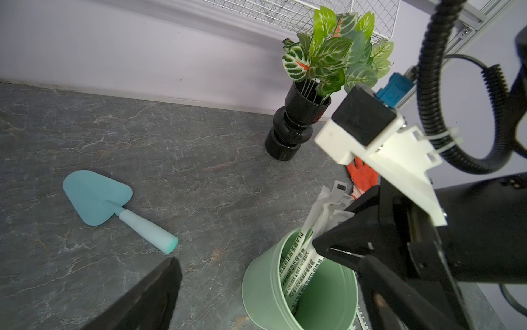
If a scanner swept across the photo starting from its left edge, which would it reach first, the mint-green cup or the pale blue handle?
the pale blue handle
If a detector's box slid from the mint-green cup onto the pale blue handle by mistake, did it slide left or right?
left
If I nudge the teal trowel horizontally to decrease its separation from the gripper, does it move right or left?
right
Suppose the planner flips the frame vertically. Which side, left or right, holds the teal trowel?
left
